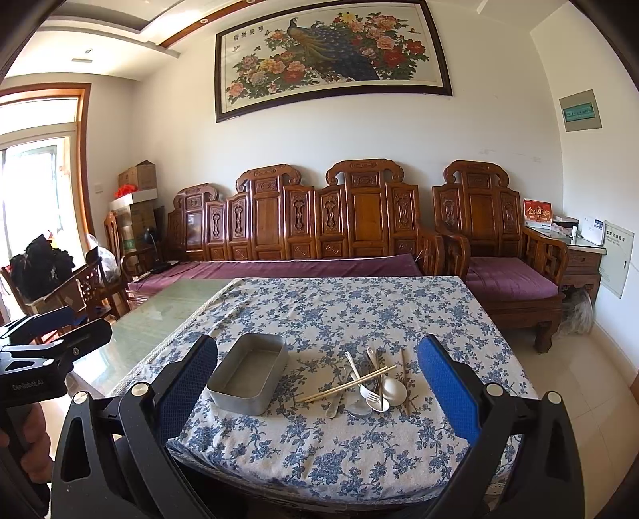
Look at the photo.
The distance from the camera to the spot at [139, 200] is 1.687 m.
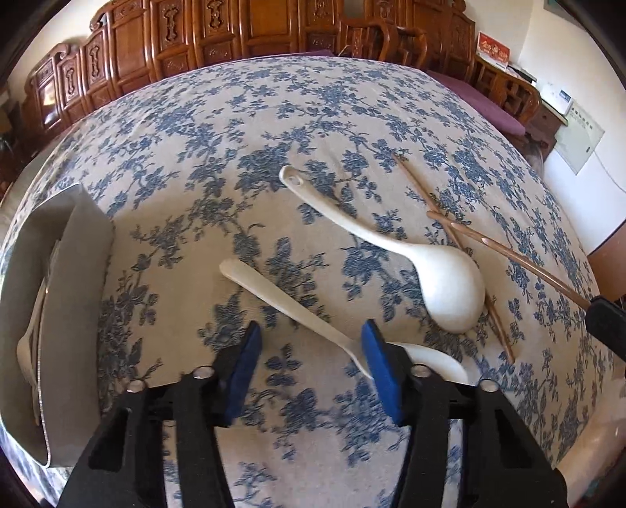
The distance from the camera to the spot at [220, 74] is 0.345 m.
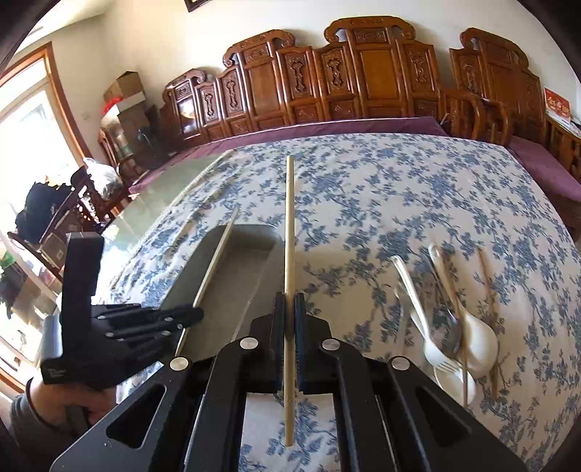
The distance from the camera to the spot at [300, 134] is 1.041 m.
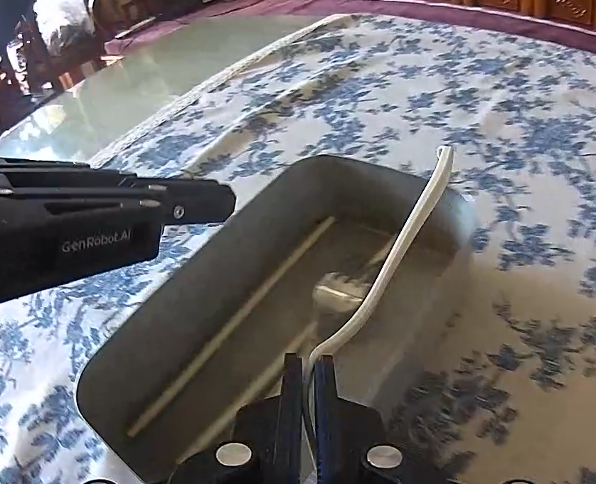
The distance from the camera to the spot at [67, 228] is 0.108 m.
